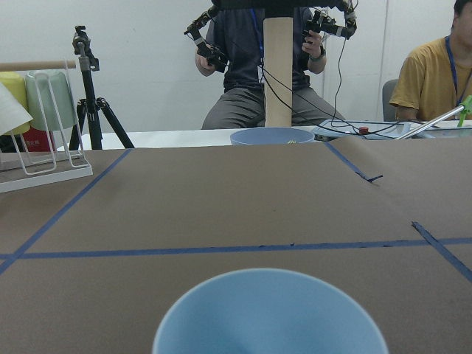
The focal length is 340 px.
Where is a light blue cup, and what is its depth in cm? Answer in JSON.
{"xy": [270, 317], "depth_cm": 15.4}
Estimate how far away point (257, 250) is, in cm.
32.7
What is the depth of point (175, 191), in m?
0.476
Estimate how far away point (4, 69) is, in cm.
50.0
